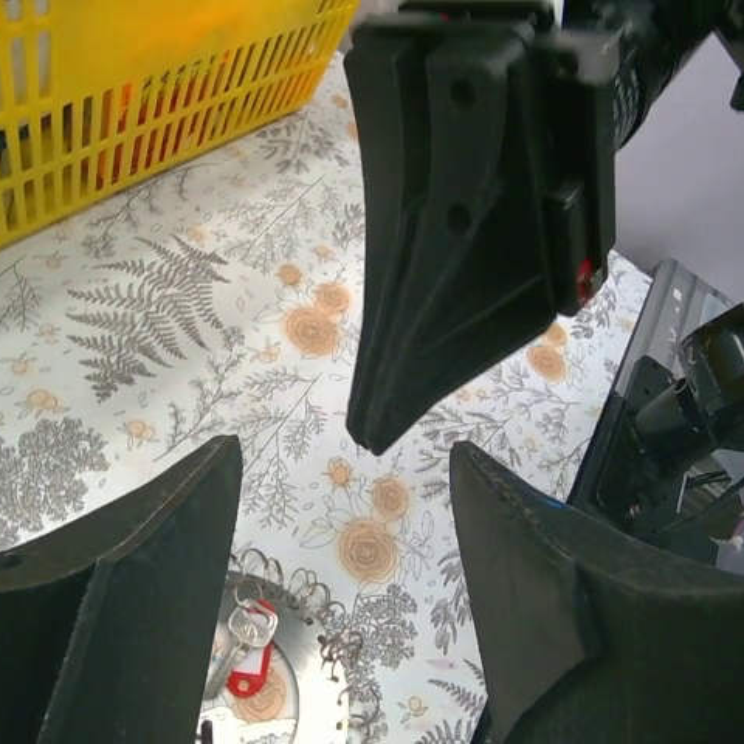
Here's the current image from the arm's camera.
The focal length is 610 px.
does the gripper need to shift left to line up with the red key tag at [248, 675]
Yep
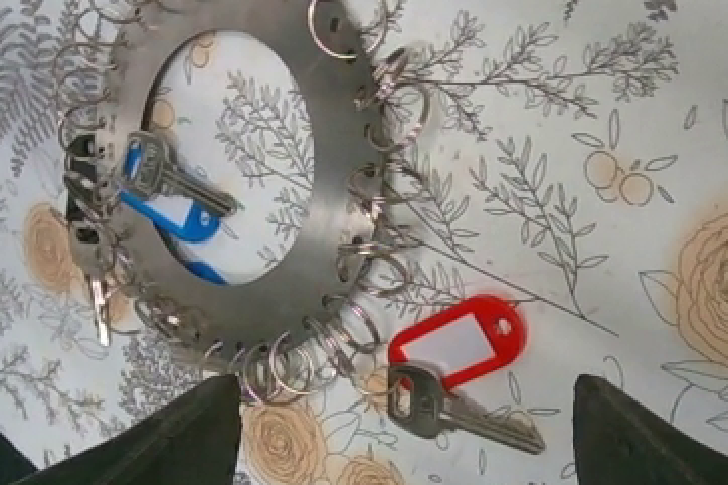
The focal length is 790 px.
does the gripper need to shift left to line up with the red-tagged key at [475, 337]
Nope
